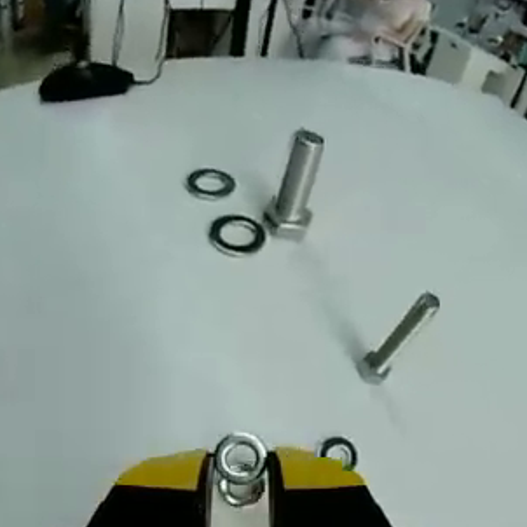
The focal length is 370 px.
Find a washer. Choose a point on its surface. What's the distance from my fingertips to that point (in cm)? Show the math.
Where the fingertips would meet: at (258, 439), depth ≈ 12.8 cm
Washer: at (234, 250), depth ≈ 21.8 cm
Forward = object depth - fingertip depth = 21.8 - 12.8 = 9.0 cm
Right of the fingertips ≈ -0.7 cm
Down from the fingertips ≈ -7.8 cm
Total distance = sqrt(forward^2 + right^2 + down^2) = sqrt(9.0^2 + (-0.7)^2 + (-7.8)^2) = 11.9 cm
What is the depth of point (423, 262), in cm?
23.5
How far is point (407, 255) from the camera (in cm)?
23.8
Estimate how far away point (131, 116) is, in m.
0.328
